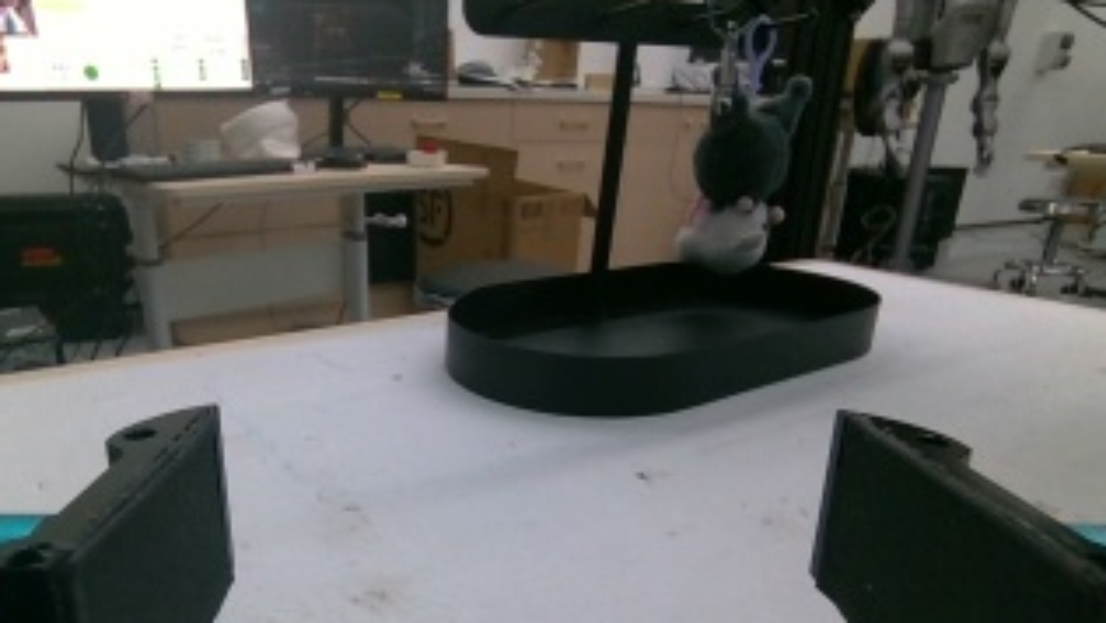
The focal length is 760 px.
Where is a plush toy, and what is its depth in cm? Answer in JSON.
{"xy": [743, 141], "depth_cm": 46.9}
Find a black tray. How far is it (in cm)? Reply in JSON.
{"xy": [554, 358], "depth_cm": 35.5}
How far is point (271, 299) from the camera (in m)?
2.252
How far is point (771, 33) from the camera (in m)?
0.463
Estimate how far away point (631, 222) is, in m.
2.756
